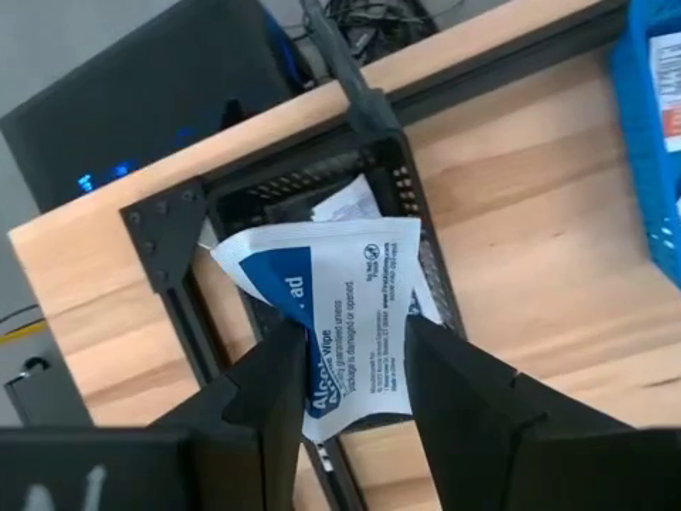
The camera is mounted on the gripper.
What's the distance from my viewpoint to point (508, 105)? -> around 27.1 centimetres
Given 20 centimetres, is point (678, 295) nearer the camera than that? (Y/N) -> N
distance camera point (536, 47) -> around 25.0 centimetres
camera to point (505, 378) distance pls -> around 7.3 centimetres
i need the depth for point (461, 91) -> around 25.8 centimetres
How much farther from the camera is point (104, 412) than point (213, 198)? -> around 9.7 centimetres
